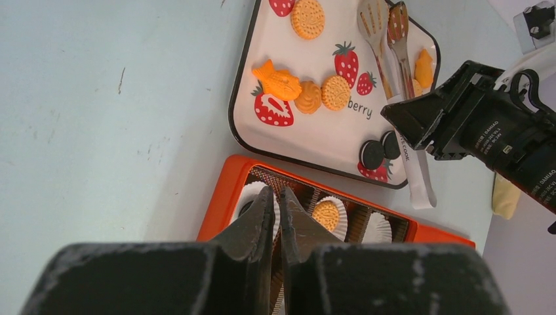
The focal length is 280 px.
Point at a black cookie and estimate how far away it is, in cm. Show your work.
Location: (371, 153)
Edge pixels: (369, 168), (374, 140)
Apparent size = √((374 - 369)² + (168 - 140)²) = 28 px
Actual size ≈ 4.4 cm
Distance from the camera = focal length · actual size / apparent size = 280 · 4.4 / 28 = 44.0 cm
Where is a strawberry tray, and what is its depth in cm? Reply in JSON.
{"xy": [315, 140], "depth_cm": 38.6}
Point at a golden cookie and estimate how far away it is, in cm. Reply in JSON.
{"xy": [307, 12], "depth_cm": 34.4}
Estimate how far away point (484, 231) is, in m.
0.699
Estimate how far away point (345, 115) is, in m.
0.409
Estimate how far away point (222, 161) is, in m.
0.324
